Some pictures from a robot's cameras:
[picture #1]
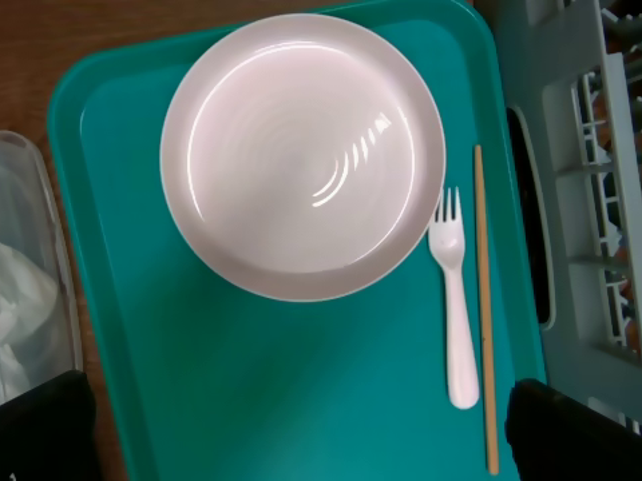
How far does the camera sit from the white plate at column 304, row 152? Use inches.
About 11.7 in
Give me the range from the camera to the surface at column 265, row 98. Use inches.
About 11.4 in
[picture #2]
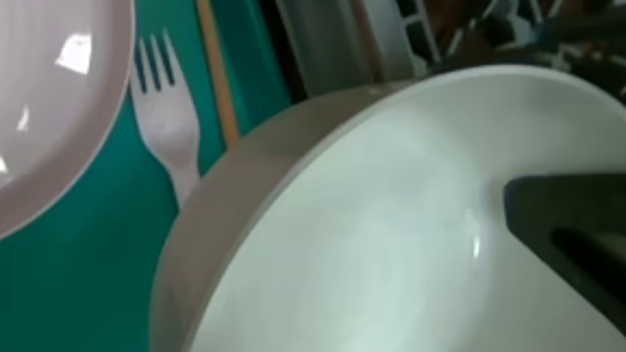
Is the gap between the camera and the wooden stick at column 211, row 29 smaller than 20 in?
Yes
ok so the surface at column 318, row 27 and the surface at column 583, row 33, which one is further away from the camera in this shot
The surface at column 583, row 33
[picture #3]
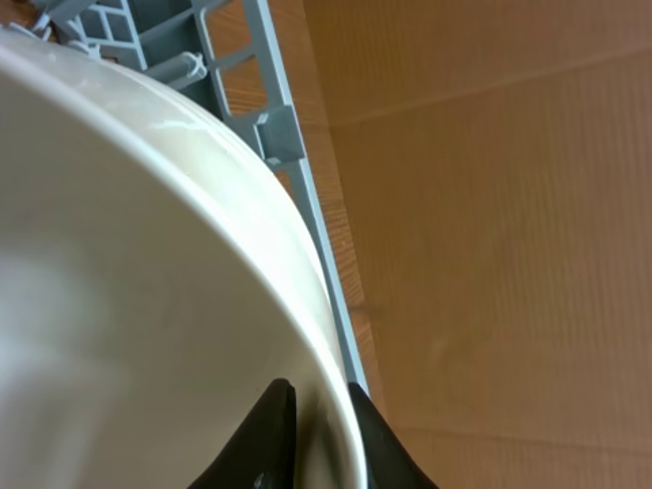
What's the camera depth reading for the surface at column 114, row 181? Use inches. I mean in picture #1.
About 11.7 in
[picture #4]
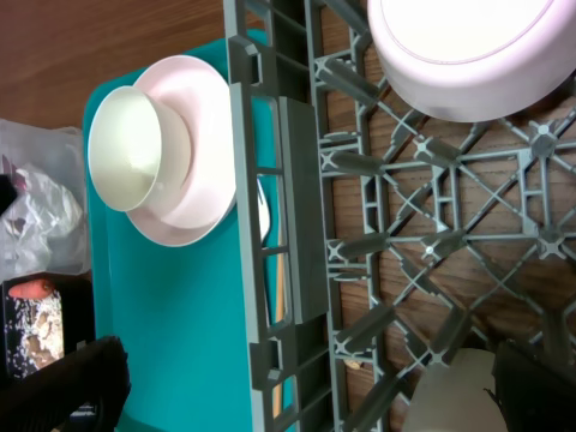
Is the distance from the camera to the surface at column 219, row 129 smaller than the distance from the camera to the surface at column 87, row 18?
Yes
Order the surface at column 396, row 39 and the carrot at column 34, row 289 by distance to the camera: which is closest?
The surface at column 396, row 39
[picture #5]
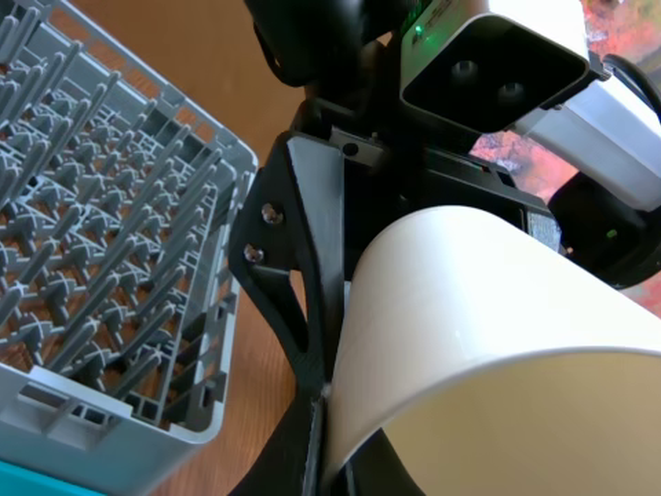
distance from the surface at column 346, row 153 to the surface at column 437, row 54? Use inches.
About 2.0 in
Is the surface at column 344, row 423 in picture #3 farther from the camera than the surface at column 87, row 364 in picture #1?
No
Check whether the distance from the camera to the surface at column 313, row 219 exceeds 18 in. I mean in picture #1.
No
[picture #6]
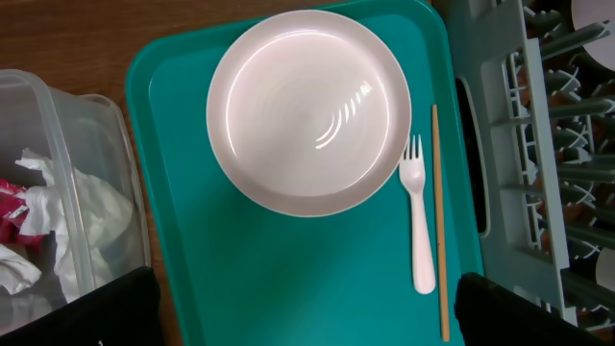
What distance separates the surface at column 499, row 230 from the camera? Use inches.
About 10.6 in
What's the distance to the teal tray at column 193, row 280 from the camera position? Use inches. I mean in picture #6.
About 12.3 in
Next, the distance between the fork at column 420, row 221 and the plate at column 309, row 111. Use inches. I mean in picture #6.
About 5.9 in
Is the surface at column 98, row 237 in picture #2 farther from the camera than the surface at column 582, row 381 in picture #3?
No
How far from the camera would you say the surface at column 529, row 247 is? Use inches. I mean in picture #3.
About 17.6 in
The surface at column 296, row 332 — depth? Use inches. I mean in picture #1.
About 12.2 in
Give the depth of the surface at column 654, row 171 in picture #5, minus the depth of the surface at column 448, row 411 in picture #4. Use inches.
5.5 in
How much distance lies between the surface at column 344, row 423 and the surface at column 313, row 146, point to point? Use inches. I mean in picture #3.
About 16.3 in
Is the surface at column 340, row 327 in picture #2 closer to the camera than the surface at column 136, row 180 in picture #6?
Yes
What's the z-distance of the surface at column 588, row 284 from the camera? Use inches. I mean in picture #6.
About 10.4 in
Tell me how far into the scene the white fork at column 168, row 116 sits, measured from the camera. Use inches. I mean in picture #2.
About 11.5 in
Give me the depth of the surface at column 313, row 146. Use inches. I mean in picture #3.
About 18.2 in
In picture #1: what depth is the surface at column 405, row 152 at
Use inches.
About 11.7 in
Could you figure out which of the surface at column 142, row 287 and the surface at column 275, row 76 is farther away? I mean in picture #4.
The surface at column 142, row 287
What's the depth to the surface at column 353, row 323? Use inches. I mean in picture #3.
About 19.7 in
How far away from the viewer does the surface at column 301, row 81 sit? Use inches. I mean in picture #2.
About 11.9 in
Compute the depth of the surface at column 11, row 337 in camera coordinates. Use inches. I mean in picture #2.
About 11.2 in
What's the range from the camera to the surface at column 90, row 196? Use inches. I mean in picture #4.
About 19.0 in
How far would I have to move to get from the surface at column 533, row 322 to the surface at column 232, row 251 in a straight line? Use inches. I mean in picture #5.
About 4.9 in
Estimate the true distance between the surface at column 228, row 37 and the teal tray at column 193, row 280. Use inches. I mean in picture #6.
About 9.4 in
